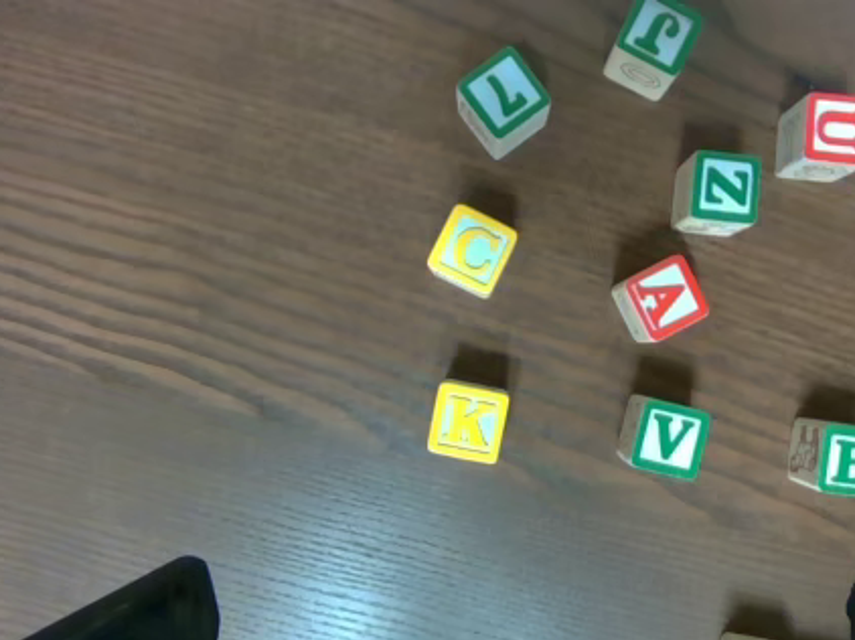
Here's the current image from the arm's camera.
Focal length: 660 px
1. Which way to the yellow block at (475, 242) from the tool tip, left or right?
left
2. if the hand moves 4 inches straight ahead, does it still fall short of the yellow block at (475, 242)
yes
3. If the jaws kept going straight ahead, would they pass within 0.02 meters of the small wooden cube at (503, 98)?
no
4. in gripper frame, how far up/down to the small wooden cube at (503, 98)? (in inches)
up by 2 inches
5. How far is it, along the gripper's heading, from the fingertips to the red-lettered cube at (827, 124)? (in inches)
9 inches
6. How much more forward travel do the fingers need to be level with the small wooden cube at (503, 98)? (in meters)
0.23 meters
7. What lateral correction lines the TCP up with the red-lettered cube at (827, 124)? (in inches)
right by 5 inches
